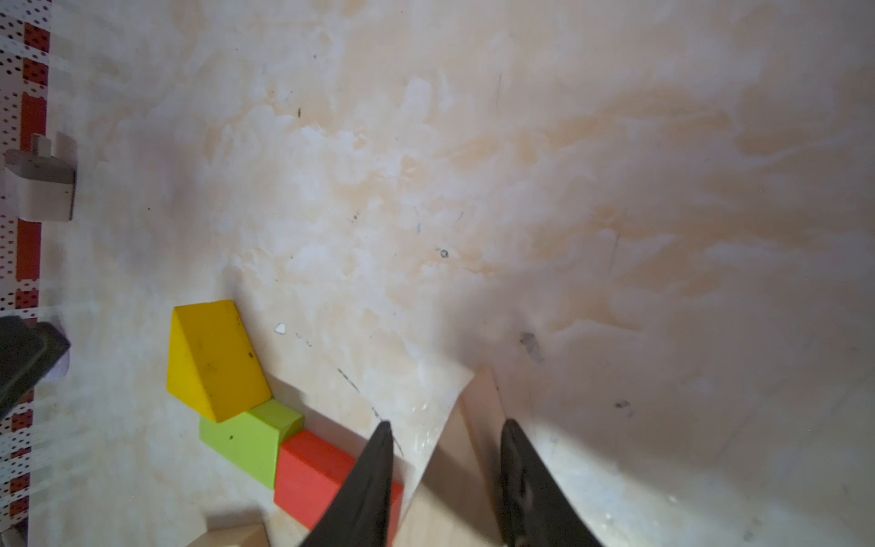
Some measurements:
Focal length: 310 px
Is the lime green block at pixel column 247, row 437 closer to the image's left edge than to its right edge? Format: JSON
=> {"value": "yes"}
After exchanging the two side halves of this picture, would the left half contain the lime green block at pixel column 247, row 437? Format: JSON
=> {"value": "no"}
